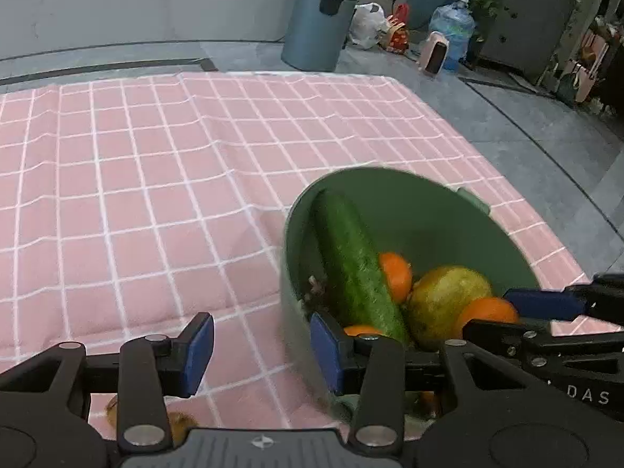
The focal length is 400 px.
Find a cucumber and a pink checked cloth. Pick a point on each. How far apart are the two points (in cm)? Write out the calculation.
Cucumber: at (360, 297), depth ≈ 23.5 cm
Pink checked cloth: at (96, 213), depth ≈ 30.6 cm
Difference across the image ≈ 20.3 cm
Depth difference = 30.6 - 23.5 = 7.1 cm
Straight-line distance = √(difference across the image² + depth difference²) = √(20.3² + 7.1²) = 21.5 cm
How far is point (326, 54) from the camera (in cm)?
148.4
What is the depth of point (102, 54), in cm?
137.4
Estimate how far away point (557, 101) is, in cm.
259.6
